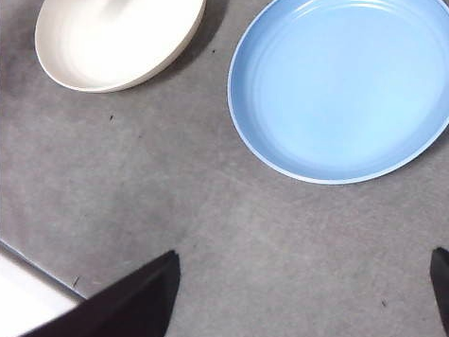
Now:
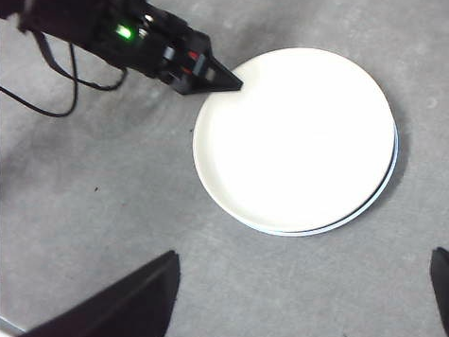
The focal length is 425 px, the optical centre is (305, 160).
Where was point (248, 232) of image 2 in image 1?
[275, 174]
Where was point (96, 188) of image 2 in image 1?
[112, 117]
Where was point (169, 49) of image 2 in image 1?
moved
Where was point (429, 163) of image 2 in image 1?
out of view
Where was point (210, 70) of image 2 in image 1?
moved
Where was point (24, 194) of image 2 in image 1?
[38, 121]
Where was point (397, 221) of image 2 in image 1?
out of view
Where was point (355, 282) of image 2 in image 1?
[400, 242]
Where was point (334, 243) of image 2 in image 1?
[376, 193]
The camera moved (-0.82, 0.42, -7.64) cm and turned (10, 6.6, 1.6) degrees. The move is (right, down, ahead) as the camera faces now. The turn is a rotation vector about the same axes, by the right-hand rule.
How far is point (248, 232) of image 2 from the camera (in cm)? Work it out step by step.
In image 1: (275, 174)
Lens distortion: small
Without the rotation = (275, 174) rotated by (-10, -6.6, -1.6) degrees = (225, 252)
Disparity in x = 225 − 248 = -23 px
Pixels from centre = 225 − 305 = -80 px
Depth = (focal length × move right − pixels from centre × move ahead) ÷ disparity = (425 × (-0.82) − (-80) × (-7.64)) ÷ (-23) = (-348.5 − 611.2) ÷ (-23) = -959.7 ÷ (-23) = 41.7 cm
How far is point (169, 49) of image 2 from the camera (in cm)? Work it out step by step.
In image 1: it moved, so can't triangulate
Depth ≈ 41.8 cm
